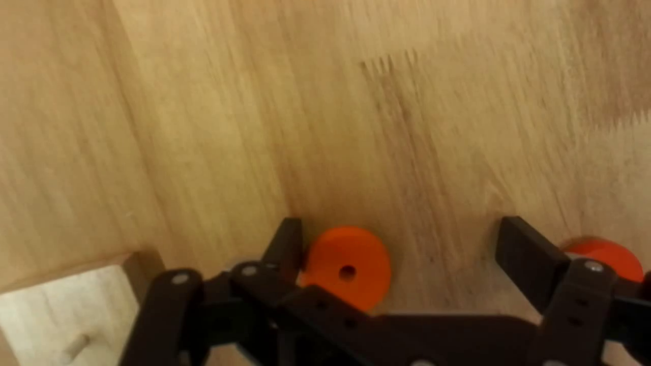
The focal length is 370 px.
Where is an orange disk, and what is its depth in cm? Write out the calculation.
Location: (349, 265)
Edges: (310, 247), (390, 281)
Apparent span = sqrt((390 - 310)^2 + (281 - 247)^2) = 87 px
Actual span ≈ 3.4 cm
Distance from the camera = focal length * actual span / apparent span = 370 * 3.4 / 87 = 14.5 cm
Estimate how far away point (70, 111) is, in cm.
13.7
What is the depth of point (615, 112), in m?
0.149
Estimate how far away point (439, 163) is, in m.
0.149
